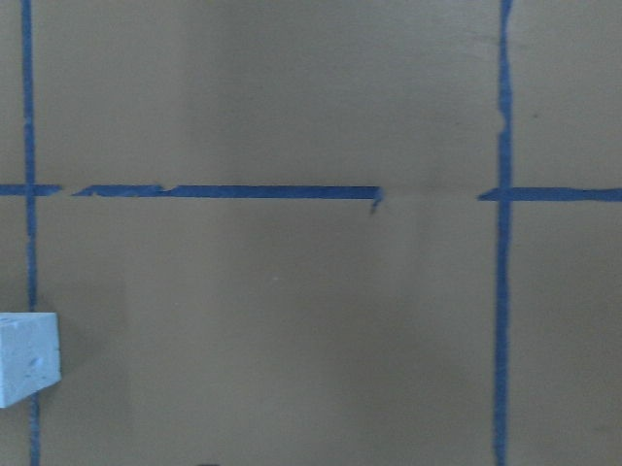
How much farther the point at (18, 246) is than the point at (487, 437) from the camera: 6 centimeters.
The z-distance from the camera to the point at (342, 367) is 36 centimeters.
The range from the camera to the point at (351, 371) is 35 centimeters.
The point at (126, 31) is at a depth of 38 centimeters.
